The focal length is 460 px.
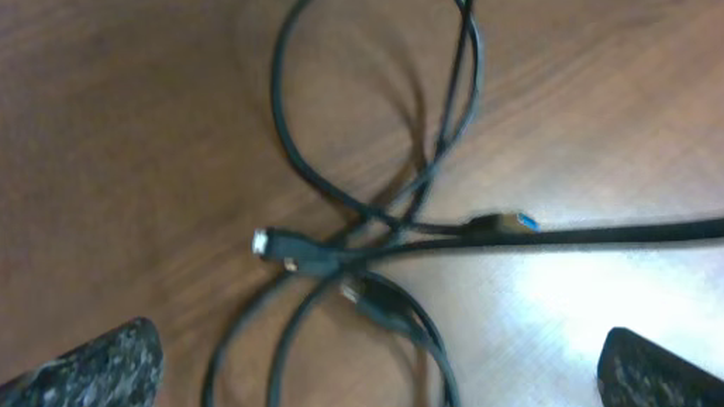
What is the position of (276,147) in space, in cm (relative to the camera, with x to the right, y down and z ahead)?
(-4.8, -3.2, 26.2)

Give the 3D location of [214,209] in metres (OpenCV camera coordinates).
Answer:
(-0.077, 0.003, 0.247)

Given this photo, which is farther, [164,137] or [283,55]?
[283,55]

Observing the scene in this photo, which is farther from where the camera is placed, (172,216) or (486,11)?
(486,11)

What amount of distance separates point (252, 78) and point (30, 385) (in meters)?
0.220

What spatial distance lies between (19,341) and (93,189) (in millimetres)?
74

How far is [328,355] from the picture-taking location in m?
0.249

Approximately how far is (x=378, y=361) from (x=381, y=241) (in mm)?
66

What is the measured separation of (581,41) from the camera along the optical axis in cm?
34.0

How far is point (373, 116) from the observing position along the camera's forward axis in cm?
28.1

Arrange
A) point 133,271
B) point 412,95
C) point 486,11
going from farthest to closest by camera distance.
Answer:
point 486,11 → point 412,95 → point 133,271

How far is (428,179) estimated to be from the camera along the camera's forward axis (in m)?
0.283

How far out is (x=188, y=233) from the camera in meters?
0.241

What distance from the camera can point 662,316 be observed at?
314mm

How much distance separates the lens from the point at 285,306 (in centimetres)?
24.7

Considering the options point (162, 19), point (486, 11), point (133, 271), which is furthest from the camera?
point (486, 11)

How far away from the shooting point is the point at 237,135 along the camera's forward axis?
257 millimetres

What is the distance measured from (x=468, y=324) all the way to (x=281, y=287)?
113 mm

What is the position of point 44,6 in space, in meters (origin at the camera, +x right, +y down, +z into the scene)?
(-0.165, -0.103, 0.243)

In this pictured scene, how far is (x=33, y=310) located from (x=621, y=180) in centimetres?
36.4

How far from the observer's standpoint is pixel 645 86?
0.350 metres

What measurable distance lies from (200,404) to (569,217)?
250mm
